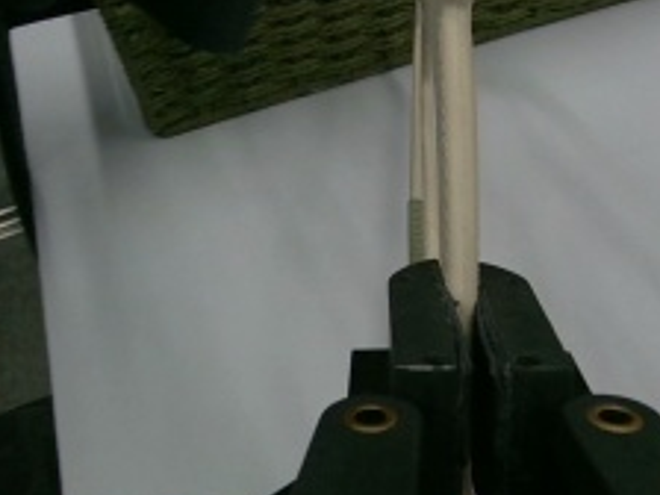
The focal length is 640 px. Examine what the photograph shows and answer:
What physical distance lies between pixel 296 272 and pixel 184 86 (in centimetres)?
12.8

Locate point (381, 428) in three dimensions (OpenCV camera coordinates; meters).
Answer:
(0.006, 0.020, 0.068)

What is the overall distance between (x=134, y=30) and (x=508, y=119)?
189mm

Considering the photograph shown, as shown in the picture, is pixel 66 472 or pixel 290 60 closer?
pixel 66 472

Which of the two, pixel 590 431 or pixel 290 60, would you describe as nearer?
pixel 590 431

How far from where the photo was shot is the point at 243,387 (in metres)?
0.241

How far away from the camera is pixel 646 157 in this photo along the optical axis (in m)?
0.295

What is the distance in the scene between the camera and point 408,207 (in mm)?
293

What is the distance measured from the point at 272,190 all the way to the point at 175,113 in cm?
7.6

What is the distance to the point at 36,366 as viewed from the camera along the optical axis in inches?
44.20

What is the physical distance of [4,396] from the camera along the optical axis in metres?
1.093

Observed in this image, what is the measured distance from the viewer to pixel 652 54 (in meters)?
0.353

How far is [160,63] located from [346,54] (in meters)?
0.098

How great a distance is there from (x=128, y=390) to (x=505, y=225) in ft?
0.554

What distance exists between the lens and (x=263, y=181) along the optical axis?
32.2 centimetres

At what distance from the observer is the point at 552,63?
360 millimetres

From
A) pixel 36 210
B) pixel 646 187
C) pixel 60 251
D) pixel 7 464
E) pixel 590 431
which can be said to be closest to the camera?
pixel 590 431

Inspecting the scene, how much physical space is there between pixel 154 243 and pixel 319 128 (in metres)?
0.106

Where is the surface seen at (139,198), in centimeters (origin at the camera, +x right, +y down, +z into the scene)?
(-9.2, -2.3, 32.6)

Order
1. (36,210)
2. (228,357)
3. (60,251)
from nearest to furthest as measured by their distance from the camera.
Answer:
(228,357)
(60,251)
(36,210)

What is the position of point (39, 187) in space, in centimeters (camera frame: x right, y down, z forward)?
(-14.7, -3.0, 34.4)

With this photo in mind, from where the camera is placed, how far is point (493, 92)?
34.7 cm

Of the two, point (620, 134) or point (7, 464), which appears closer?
point (620, 134)
